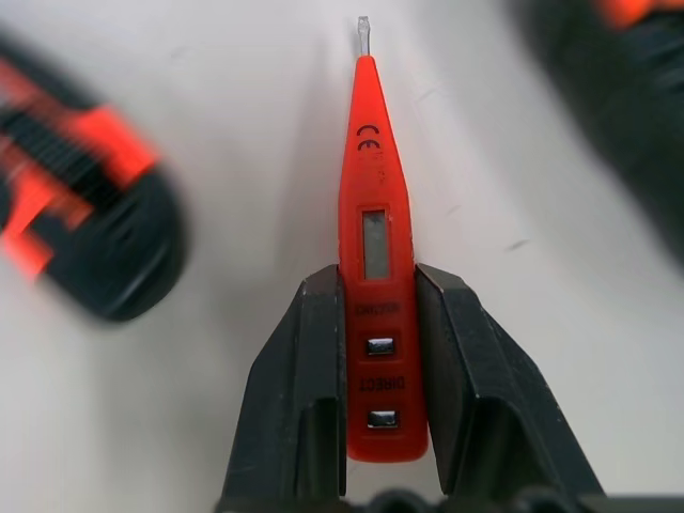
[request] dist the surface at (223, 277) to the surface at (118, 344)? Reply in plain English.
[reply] Going straight from the surface at (223, 277) to the surface at (118, 344) covers 3.1 cm.
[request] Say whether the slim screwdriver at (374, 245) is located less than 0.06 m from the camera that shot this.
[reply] No
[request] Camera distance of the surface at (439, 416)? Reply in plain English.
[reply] The surface at (439, 416) appears at a camera distance of 7.2 cm.
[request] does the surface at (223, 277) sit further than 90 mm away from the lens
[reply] Yes
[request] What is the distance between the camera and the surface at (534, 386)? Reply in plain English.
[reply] In camera coordinates, the surface at (534, 386) has a depth of 6.2 cm.
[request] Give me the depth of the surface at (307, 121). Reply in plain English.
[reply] Relative to the camera, the surface at (307, 121) sits at a depth of 11.5 cm.
